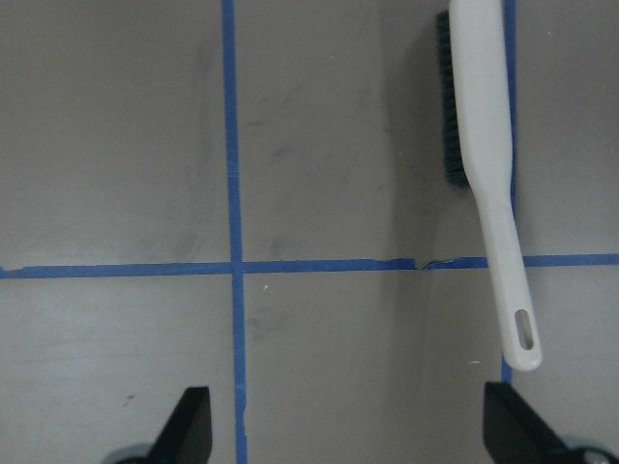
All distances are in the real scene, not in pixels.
line length pixel 78,326 to pixel 575,14 ... 50.0 cm
pixel 73,73 to pixel 335,217 straight line ... 24.1 cm
sensor-to-pixel 78,326 distance ... 37.4 cm
depth of pixel 260,176 ... 37.5 cm
lens-to-pixel 335,217 distance ... 38.3 cm
depth to pixel 575,14 ... 38.3 cm
pixel 291,250 distance to camera ... 38.2 cm
